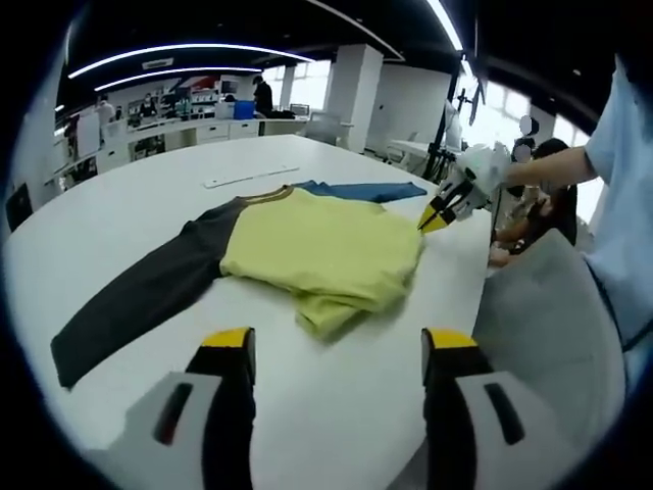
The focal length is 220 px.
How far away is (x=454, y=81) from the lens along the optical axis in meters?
0.740

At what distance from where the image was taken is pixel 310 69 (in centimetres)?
435.1

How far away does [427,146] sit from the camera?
256.6 cm

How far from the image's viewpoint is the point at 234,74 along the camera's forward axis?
4.398 metres

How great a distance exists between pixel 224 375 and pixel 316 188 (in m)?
0.459

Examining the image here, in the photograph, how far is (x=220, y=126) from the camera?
1883 mm

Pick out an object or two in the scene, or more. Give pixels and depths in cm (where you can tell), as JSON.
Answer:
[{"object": "white table", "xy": [134, 203]}, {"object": "long-sleeved shirt", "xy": [317, 256], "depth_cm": 28.4}, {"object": "thin white strip", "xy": [216, 184], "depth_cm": 46.1}, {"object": "blue sleeve", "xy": [363, 192], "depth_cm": 52.2}]

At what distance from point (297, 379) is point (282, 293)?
0.103 m

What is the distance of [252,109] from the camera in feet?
7.123

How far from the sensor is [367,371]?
17.2 cm

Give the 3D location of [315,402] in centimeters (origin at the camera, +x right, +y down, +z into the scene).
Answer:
(-1.6, 13.5, 14.0)

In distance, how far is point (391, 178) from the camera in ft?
2.323

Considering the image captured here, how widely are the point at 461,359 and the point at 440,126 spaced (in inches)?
45.06

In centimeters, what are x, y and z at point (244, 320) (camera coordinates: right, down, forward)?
(-9.4, 8.2, 19.6)

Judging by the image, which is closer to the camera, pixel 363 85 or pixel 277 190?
pixel 277 190

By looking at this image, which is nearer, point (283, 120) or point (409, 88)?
point (283, 120)

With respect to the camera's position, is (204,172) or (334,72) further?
(334,72)

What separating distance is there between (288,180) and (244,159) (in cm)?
24.3
